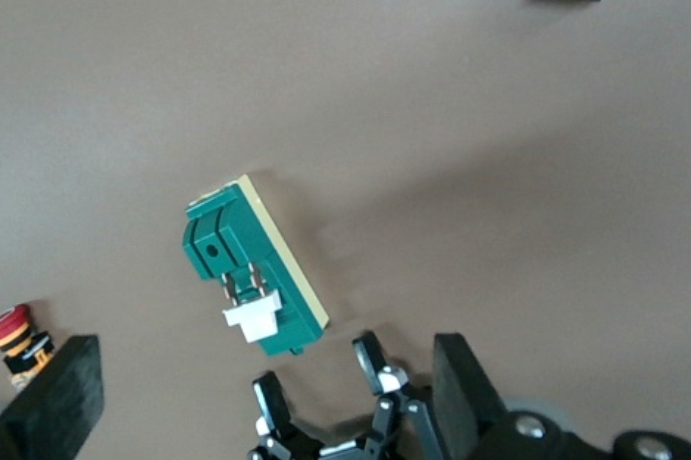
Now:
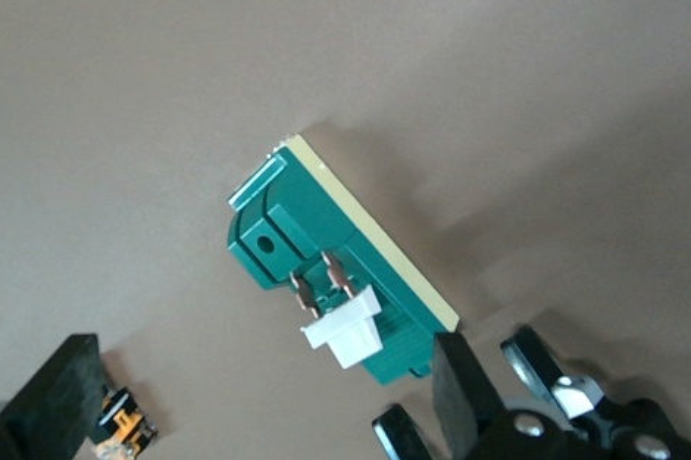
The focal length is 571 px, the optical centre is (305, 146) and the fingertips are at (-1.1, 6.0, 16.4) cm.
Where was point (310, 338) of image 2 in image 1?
[228, 319]
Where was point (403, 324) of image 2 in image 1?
[293, 318]
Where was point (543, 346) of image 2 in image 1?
[378, 345]
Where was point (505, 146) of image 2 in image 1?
[383, 215]
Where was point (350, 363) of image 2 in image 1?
[253, 339]
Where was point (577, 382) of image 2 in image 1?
[393, 371]
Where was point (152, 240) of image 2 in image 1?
[106, 221]
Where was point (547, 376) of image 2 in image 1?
[377, 365]
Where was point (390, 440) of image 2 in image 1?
[263, 395]
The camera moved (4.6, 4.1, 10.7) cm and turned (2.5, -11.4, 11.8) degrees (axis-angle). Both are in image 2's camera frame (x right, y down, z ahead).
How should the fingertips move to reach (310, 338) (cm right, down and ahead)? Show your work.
In image 1: (228, 319)
Lens distortion: small
With the camera's turn undone = (228, 319) rotated by (-2.5, 11.4, -11.8) degrees = (381, 347)
Shift in x = 381 - 310 = 71 px
Pixels from centre = 381 - 305 = 76 px
Depth = (focal length * move right - pixels from centre * move ahead) / shift = (571 * 4.6 - 76 * 10.7) / 71 = (2626.6 - 813.2) / 71 = 1813.4 / 71 = 25.5 cm
Right of the camera = (x - centre x) * depth / focal length = (310 - 305) * 25.5 / 571 = 0.2 cm
Down from the camera = (y - centre y) * depth / focal length = (338 - 146) * 25.5 / 571 = 8.6 cm
Offset = (right, down, depth) - fingertips = (0.2, 8.6, 25.5) - (-1.1, 6.0, 16.4) = (1.3, 2.6, 9.1) cm
Between the fingers? no
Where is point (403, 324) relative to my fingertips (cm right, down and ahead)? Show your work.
In image 1: (293, 318)
Lens distortion: small
With the camera's turn undone = (293, 318) rotated by (-2.5, 11.4, -11.8) degrees = (447, 336)
Shift in x = 447 - 403 = 44 px
Pixels from centre = 447 - 305 = 142 px
Depth = (focal length * move right - pixels from centre * move ahead) / shift = (571 * 4.6 - 142 * 10.7) / 44 = (2626.6 - 1519.4) / 44 = 1107.2 / 44 = 25.2 cm
Right of the camera = (x - centre x) * depth / focal length = (403 - 305) * 25.2 / 571 = 4.3 cm
Down from the camera = (y - centre y) * depth / focal length = (324 - 146) * 25.2 / 571 = 7.9 cm
Offset = (right, down, depth) - fingertips = (4.3, 7.9, 25.2) - (-1.1, 6.0, 16.4) = (5.4, 1.9, 8.8) cm
Between the fingers? no
